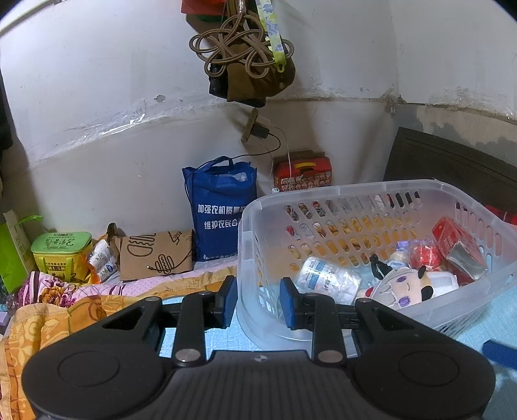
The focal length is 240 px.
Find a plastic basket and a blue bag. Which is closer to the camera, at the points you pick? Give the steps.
Plastic basket: at (361, 219), depth ≈ 28.1 cm
Blue bag: at (219, 193), depth ≈ 81.3 cm
Comparison: 28.1 < 81.3
Closer: plastic basket
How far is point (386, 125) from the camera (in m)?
1.066
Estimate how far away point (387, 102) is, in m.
1.007
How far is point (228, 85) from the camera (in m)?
0.603
